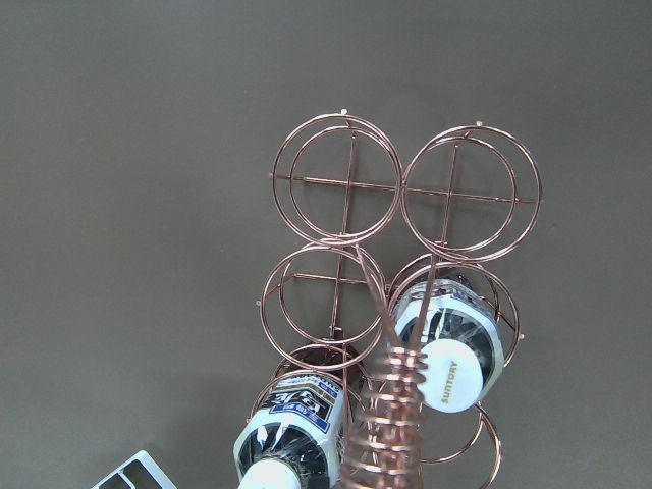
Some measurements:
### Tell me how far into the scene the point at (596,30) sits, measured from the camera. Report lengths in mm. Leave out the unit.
387

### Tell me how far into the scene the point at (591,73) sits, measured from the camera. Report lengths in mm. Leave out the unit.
391

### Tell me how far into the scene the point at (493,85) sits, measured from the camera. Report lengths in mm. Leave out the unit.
399

